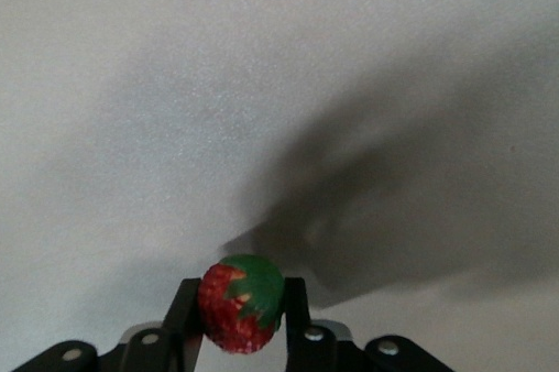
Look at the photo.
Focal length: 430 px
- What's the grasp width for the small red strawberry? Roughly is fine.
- 27mm
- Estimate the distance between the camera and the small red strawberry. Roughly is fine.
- 136mm
